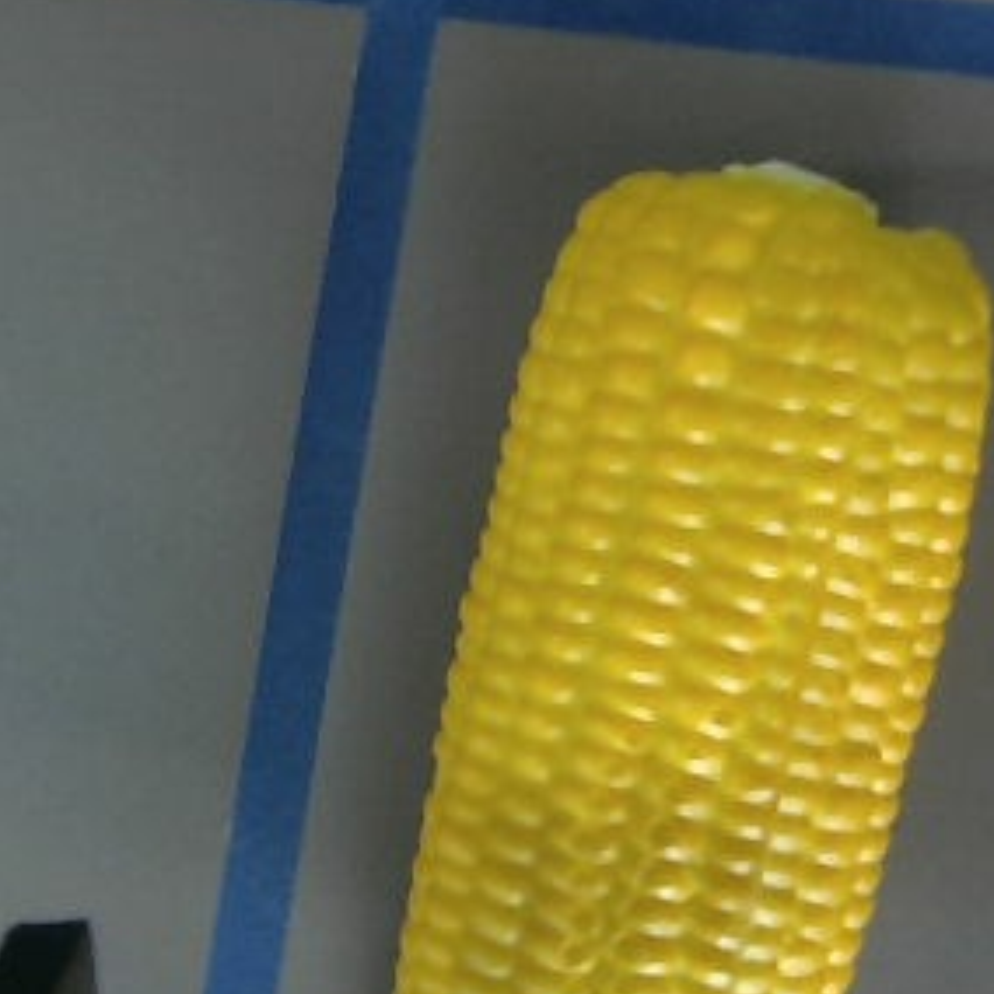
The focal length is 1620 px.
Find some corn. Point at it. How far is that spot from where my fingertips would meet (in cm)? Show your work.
Where the fingertips would meet: at (575, 954), depth ≈ 16.0 cm
Corn: at (715, 568), depth ≈ 16.2 cm
Forward = object depth − fingertip depth = 16.2 − 16.0 = 0.2 cm
Right of the fingertips ≈ 1.4 cm
Down from the fingertips ≈ -3.8 cm
Distance = √(forward² + right² + down²) = √(0.2² + 1.4² + (-3.8)²) = 4.1 cm
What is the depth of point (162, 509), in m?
0.218
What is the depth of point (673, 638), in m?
0.163
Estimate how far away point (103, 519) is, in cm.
21.9
